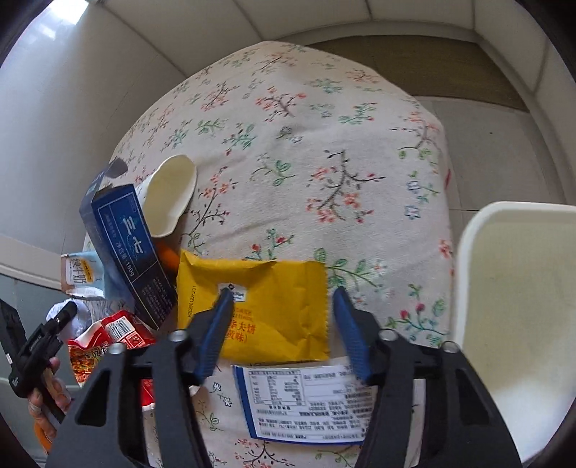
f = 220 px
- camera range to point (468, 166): 313 mm
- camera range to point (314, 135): 160 mm
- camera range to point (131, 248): 134 mm
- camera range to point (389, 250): 117 mm
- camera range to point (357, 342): 76 mm
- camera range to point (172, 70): 654 mm
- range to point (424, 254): 108 mm
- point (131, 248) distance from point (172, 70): 962 mm
